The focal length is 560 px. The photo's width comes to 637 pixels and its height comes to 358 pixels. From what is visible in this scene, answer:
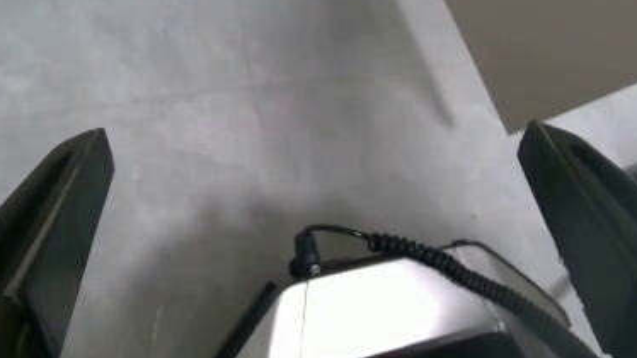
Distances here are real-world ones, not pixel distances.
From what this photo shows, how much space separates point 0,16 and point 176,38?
9.65 inches

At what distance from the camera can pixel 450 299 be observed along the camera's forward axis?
23.35 inches

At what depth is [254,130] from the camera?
0.825 m

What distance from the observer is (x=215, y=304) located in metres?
0.756

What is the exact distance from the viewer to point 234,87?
829 millimetres

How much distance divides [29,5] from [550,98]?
0.716 meters

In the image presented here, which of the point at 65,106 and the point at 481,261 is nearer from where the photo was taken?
the point at 481,261

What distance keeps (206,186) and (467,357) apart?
0.410 metres

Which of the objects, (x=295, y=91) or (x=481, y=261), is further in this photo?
(x=295, y=91)

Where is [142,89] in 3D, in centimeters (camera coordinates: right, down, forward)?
(-25.8, -12.9, 78.5)

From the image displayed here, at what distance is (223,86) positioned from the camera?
32.46 inches

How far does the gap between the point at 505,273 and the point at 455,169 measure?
12.29 inches

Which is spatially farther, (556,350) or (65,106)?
(65,106)

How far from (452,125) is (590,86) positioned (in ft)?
0.954

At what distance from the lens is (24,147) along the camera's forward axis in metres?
0.718

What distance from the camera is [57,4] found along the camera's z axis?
76.5cm

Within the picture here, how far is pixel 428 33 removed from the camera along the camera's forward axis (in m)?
0.953

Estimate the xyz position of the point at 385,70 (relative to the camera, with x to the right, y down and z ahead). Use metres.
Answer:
(0.106, -0.176, 0.914)

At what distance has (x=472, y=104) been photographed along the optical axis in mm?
949

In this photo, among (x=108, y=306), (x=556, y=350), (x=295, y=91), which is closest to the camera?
(x=556, y=350)

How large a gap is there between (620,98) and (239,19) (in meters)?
0.707

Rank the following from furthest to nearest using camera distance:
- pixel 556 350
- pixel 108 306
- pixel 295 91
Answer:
pixel 295 91, pixel 108 306, pixel 556 350

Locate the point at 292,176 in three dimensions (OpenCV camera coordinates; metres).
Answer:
(-0.042, -0.003, 0.827)
